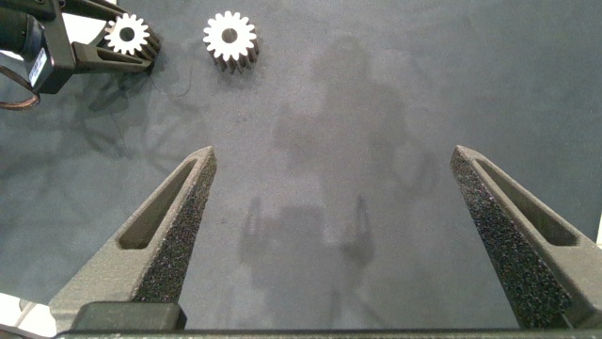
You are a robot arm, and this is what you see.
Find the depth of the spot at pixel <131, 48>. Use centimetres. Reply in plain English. The distance from the camera to the spot at pixel <131, 48> is 28.6 centimetres.
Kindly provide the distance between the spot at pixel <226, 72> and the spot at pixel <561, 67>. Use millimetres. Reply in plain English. The distance of the spot at pixel <226, 72> from the spot at pixel <561, 67> is about 362 millimetres.
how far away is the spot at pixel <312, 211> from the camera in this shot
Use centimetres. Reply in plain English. The z-distance from the camera to the spot at pixel <312, 211> is 30.5 centimetres.
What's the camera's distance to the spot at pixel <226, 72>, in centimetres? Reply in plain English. Seen from the camera, the spot at pixel <226, 72> lies at a depth of 31.6 centimetres.
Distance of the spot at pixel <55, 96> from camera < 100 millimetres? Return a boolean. false
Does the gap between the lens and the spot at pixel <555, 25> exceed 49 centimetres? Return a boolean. false
